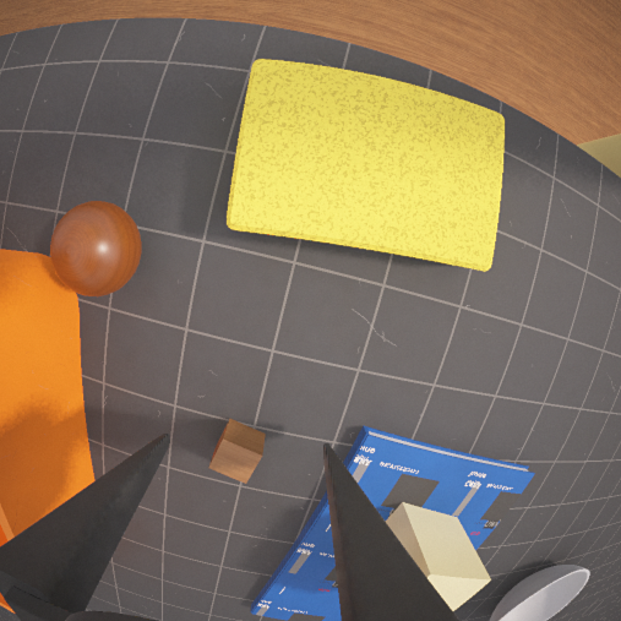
> How far forward until the jaws are level with the bowl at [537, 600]? Tell me briefly.
Roughly 0.020 meters ahead of the tips.
> how far from the sponge at [366, 164] are the gripper tips right now
Tell me briefly.
Estimated at 0.136 meters.
> How far does the book sit from the gripper fingertips? Tell me briefly.
My estimate: 0.087 meters.
> how far left right up down to get on the ball
Tell me briefly.
The offset is 0.053 meters left and 0.094 meters up.
> How far left or right, up or down, and forward or back must the fingertips move to reach the block at [238, 451]? Answer in a sentence.
0.003 meters left, 0.003 meters down and 0.002 meters back to get there.
> Does the TCP fall short of the spot at pixel [132, 190] after 0.04 meters along its heading? Answer yes or no.
No
> Please say if the bowl is on the left or right of the tool. Tell me briefly.
Right, as far as I can tell.
